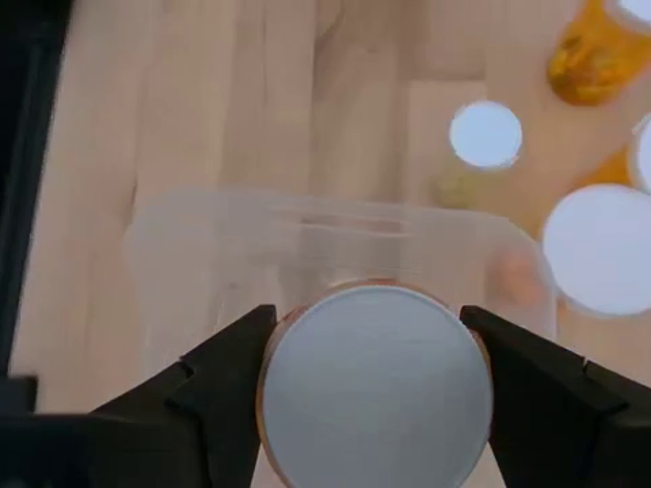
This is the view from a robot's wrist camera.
[request] Give your best guess for how wide the smaller cap at (484, 126) is.
[reply] About 1.0 inches.
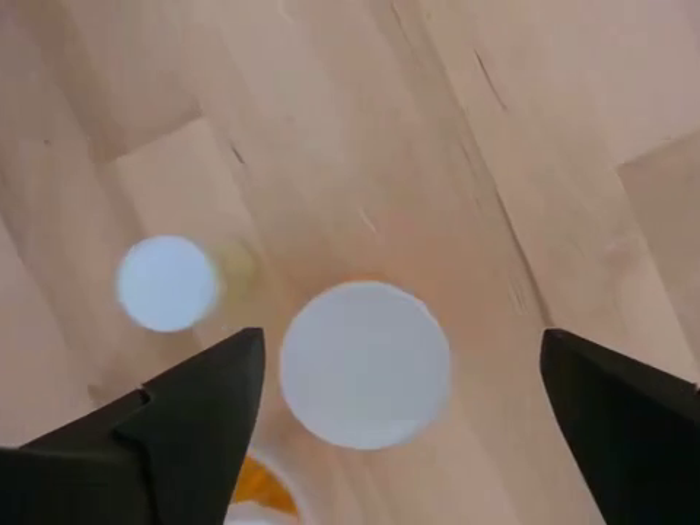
[request] Give your best guess for how wide the round white cap at (365, 343) is.
[reply] About 1.8 inches.
